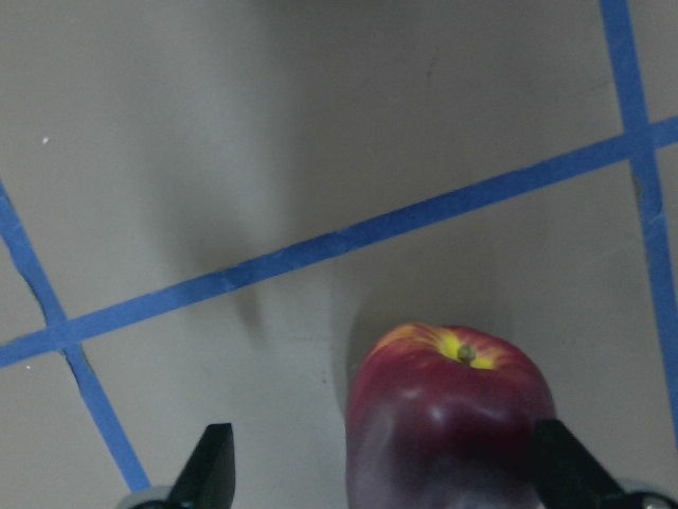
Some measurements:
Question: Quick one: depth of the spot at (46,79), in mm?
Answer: 173 mm

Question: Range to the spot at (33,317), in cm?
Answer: 19.4 cm

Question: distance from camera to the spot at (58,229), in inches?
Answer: 7.3 in

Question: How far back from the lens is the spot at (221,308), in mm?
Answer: 197 mm

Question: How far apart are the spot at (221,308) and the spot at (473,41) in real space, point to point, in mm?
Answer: 137 mm

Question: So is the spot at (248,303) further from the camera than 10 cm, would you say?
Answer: yep

